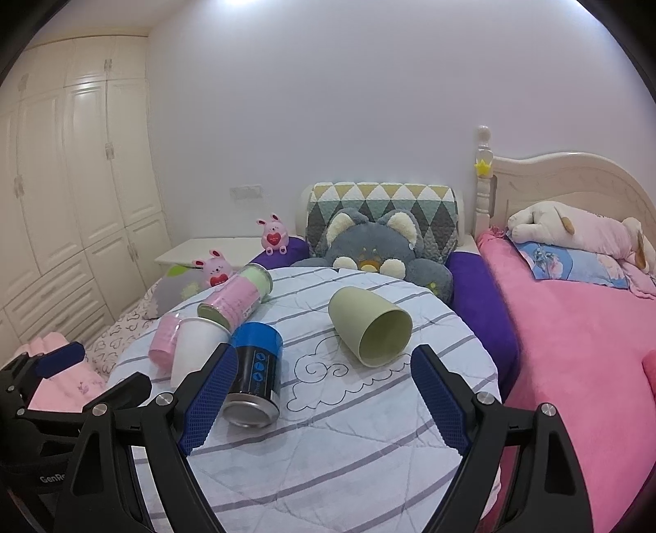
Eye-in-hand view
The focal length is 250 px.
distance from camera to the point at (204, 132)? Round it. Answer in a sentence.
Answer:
Along the camera's viewing axis, the point at (204, 132) is 1.32 m out.
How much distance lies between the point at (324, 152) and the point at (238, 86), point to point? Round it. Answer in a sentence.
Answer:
The 3D distance between the point at (324, 152) and the point at (238, 86) comes to 0.71 m.
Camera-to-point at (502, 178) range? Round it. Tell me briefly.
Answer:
The depth of the point at (502, 178) is 0.86 m.
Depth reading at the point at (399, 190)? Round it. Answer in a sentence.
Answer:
Seen from the camera, the point at (399, 190) lies at a depth of 1.04 m.
